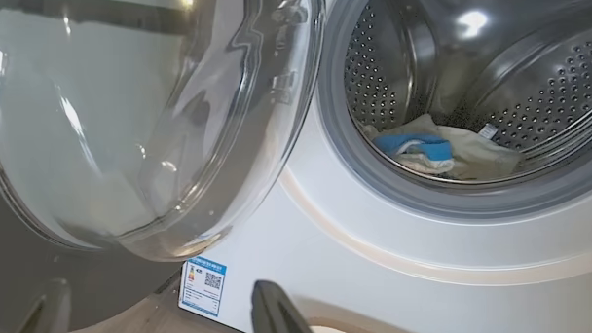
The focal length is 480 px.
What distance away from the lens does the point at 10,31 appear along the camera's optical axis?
240 millimetres

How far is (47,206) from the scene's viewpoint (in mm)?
288

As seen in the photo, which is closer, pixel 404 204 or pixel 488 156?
pixel 404 204

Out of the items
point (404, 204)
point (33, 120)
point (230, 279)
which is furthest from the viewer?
point (230, 279)

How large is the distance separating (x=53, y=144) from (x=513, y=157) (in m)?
0.654

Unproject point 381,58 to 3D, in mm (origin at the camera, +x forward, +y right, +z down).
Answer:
(881, 132, -173)

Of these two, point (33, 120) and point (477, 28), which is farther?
point (477, 28)

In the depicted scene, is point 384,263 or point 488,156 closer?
point 384,263

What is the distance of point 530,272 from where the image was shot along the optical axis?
1.982 ft

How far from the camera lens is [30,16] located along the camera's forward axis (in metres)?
0.248

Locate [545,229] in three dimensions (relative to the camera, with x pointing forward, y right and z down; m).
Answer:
(0.591, 0.260, 0.070)

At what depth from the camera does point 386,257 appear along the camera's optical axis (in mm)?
642

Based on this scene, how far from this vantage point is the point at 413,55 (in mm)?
890

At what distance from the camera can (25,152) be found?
0.870ft

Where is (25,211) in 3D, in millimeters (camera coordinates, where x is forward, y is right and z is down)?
(278, -170, 27)

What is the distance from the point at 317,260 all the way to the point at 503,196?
0.728ft

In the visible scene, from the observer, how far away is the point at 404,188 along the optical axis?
2.026 ft

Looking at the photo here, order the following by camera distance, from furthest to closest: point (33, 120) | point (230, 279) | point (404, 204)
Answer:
1. point (230, 279)
2. point (404, 204)
3. point (33, 120)

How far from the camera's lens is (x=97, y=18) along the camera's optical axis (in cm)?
28.2

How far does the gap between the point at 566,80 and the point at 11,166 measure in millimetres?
689

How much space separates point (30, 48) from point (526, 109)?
0.688 meters

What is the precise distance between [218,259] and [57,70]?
0.484 metres

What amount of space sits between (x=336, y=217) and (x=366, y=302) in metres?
0.125
